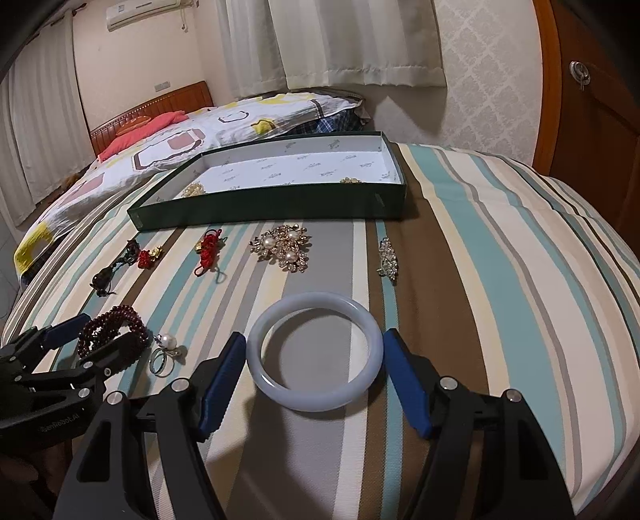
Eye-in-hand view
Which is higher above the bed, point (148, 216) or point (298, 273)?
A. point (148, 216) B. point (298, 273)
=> A
